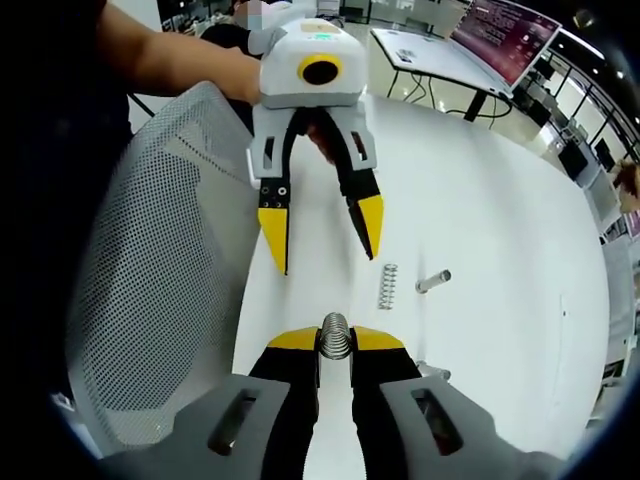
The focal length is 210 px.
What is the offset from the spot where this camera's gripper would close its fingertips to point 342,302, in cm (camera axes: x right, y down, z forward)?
(1.1, 1.0, 9.5)

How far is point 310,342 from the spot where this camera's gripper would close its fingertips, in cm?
3.7

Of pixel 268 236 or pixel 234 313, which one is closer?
pixel 268 236

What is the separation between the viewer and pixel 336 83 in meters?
0.117

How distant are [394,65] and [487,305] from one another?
15.16 inches

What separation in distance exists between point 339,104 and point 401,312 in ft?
0.707

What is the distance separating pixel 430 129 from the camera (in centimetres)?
36.5

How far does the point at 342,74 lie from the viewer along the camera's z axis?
10.8 cm

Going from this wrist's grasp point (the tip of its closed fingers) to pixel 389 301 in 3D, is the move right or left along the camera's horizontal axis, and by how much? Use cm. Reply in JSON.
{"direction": "right", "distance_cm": 6.3}

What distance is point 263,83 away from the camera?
0.110 m

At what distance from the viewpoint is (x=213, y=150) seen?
0.214m

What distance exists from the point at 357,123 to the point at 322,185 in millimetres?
140

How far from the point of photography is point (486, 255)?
0.812 feet

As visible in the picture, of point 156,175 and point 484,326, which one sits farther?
point 484,326

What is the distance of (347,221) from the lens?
0.264m

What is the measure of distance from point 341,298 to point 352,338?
0.123 metres

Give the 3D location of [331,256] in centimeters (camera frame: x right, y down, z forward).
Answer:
(0.4, 2.4, 24.4)

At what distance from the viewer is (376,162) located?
6.15 inches

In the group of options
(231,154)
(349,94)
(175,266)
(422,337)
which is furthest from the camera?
(231,154)

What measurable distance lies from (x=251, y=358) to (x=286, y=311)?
0.068 m

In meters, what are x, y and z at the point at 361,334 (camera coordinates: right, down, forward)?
(0.017, 0.050, 0.098)

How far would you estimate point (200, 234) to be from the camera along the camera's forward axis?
0.692 feet

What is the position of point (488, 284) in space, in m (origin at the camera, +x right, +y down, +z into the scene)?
(0.224, 0.068, 0.228)

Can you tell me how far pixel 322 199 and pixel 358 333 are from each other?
204mm

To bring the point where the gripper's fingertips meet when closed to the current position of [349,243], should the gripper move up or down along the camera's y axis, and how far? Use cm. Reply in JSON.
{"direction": "up", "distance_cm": 5.3}

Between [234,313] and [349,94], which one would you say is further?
[234,313]

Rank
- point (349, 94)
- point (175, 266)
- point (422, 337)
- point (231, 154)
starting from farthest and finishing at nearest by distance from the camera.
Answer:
point (231, 154) → point (422, 337) → point (175, 266) → point (349, 94)
